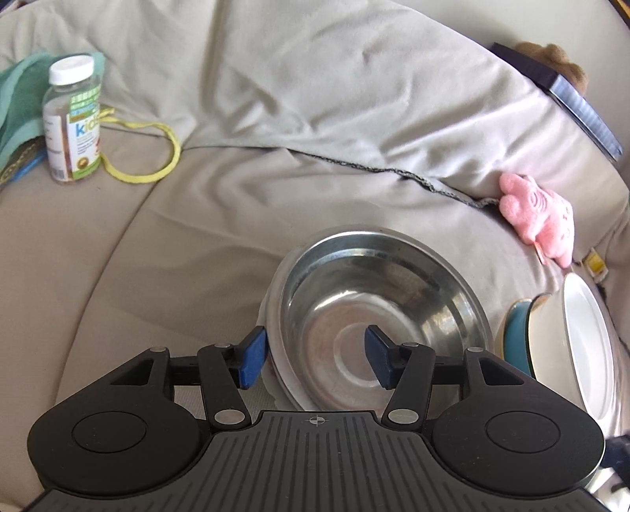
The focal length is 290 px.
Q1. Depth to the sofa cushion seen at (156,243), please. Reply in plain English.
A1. Its depth is about 275 mm.

